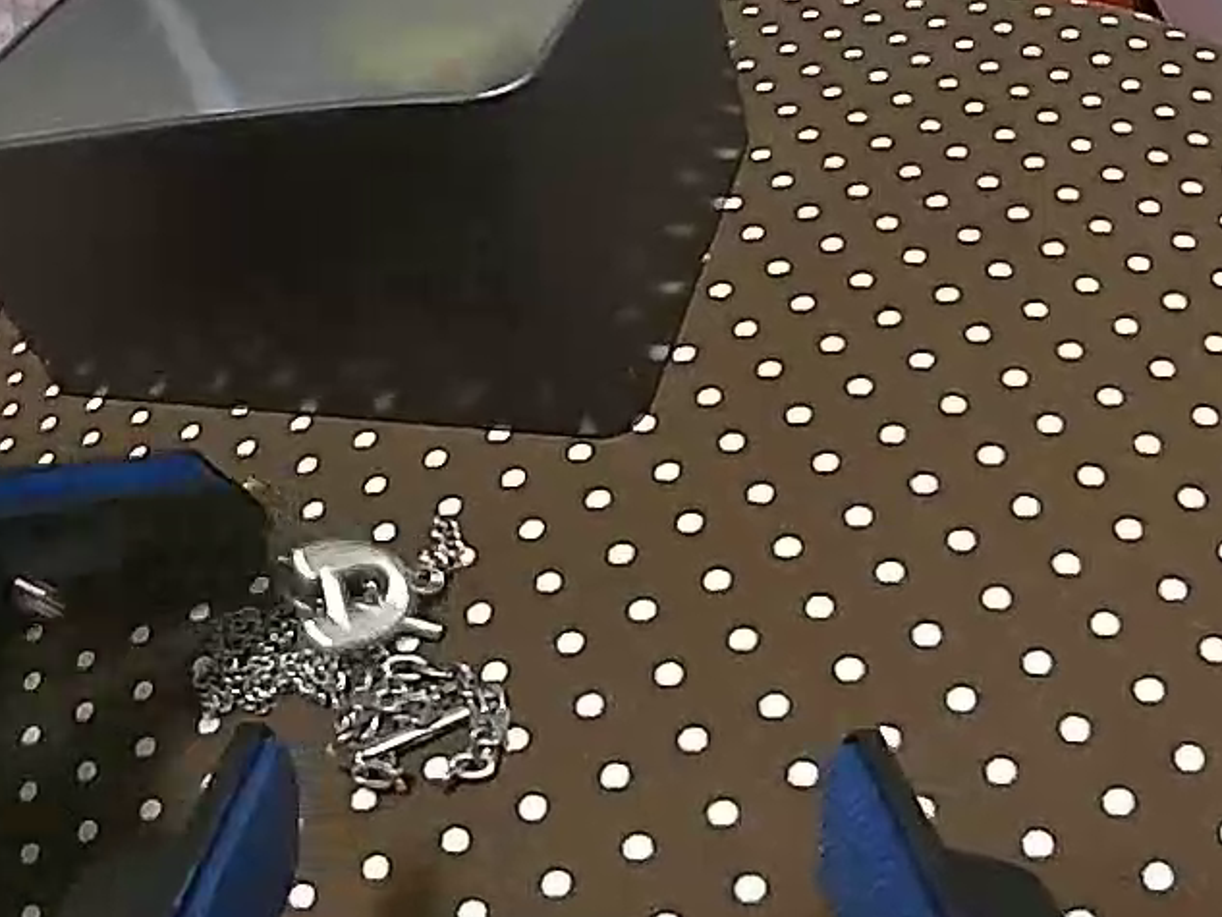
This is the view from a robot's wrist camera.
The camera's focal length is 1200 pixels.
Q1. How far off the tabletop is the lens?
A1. The camera is at 14.5 centimeters.

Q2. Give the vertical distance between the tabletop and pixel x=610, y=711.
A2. Its height is 0.0 centimeters.

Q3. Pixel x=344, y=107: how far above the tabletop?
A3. It's 6.8 centimeters up.

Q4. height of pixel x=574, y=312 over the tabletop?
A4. Its height is 2.7 centimeters.

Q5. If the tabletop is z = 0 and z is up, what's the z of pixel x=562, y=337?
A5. It's 2.3 centimeters up.

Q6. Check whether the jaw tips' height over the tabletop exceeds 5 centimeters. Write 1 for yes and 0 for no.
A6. 0.

